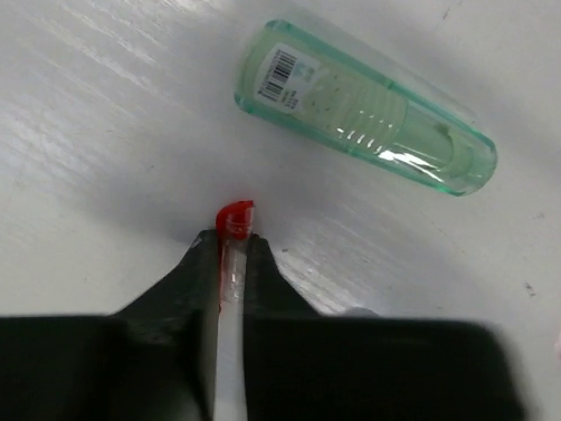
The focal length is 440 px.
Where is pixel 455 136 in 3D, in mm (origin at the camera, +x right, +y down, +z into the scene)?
(52, -22, 133)

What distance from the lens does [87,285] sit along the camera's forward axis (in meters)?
0.152

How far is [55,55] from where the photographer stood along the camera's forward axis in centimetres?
12.2

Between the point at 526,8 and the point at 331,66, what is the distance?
0.062 metres

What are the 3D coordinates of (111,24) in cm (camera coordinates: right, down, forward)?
(-4.8, -5.3, 12.0)

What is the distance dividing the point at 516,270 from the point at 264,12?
127 millimetres

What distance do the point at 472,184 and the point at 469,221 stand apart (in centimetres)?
1.8

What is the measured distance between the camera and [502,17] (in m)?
0.130

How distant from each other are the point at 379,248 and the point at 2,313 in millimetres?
137

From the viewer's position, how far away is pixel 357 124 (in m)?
0.125

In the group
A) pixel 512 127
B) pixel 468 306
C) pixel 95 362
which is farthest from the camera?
pixel 468 306

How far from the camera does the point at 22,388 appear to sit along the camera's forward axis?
3.0cm

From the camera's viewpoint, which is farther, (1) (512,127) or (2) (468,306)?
(2) (468,306)

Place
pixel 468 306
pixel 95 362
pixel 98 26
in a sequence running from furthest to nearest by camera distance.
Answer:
1. pixel 468 306
2. pixel 98 26
3. pixel 95 362

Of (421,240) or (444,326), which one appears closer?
(444,326)

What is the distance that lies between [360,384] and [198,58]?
114mm

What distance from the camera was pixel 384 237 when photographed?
0.508ft

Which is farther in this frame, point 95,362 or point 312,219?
point 312,219

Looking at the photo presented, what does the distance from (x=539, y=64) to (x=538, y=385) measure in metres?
0.130

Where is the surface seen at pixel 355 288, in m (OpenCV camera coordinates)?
(0.027, 0.028, 0.162)

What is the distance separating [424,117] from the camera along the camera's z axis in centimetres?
12.9

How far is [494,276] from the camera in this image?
16.5 cm

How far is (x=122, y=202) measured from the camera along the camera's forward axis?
0.141 m
